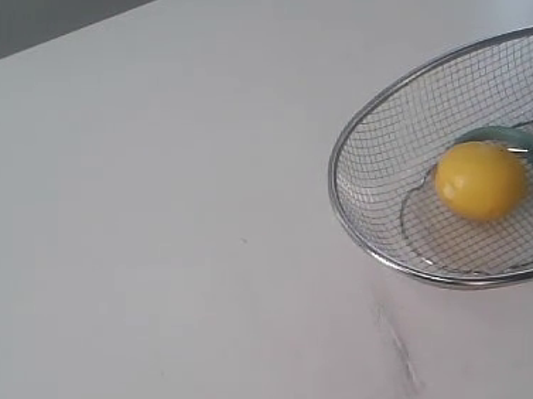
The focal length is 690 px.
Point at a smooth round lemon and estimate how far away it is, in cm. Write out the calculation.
Position in the image: (479, 178)
Endpoints: (434, 181), (526, 181)
Size in the image = 526 − 434 = 92 px
Real size ≈ 6.4 cm
Depth = focal length × real size / size in the image = 690 × 6.4 / 92 = 48.0 cm
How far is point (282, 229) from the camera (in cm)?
54.4
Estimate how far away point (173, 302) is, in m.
0.51
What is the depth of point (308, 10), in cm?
71.1
